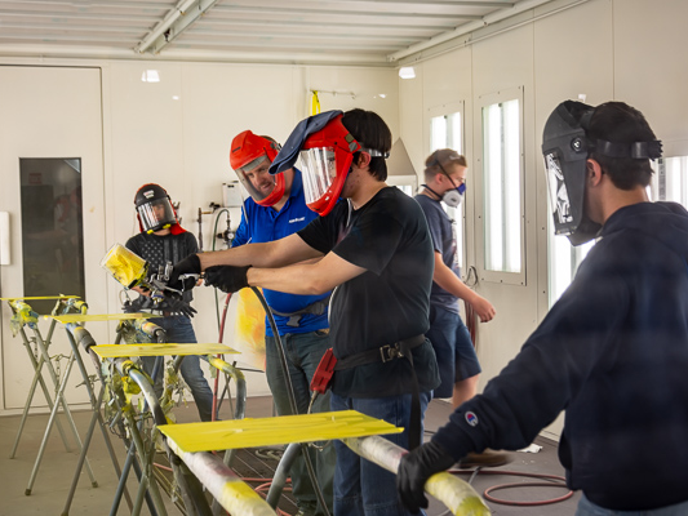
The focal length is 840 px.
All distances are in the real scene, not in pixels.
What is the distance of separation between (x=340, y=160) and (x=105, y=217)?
476 centimetres

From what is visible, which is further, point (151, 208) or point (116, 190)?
point (116, 190)

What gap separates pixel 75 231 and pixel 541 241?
12.2 ft

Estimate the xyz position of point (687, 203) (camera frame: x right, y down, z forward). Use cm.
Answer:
(169, -27, 414)

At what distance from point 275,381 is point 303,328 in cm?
28

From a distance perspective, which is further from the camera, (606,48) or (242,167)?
(606,48)

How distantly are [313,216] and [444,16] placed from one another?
107 inches

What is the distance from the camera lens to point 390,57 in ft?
23.9

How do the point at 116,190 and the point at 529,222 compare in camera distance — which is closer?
the point at 529,222

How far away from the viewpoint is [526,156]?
5.47 metres

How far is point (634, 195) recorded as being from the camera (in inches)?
65.5

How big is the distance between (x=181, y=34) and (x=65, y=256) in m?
2.02

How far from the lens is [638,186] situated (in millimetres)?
1663

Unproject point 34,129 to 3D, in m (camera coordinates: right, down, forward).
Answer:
(-2.45, -1.02, 6.64)

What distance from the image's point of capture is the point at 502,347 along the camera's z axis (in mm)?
5856

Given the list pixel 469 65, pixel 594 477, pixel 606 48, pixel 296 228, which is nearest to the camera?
pixel 594 477

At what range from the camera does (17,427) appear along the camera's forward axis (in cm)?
631

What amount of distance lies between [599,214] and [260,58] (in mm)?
5709

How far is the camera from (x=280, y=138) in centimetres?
719

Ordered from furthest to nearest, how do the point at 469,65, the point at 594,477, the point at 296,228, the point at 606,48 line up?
the point at 469,65 → the point at 606,48 → the point at 296,228 → the point at 594,477

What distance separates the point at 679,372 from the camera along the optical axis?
1.55 meters

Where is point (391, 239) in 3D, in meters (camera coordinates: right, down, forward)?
(0.13, -0.05, 2.31)

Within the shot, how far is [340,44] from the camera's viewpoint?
6820mm
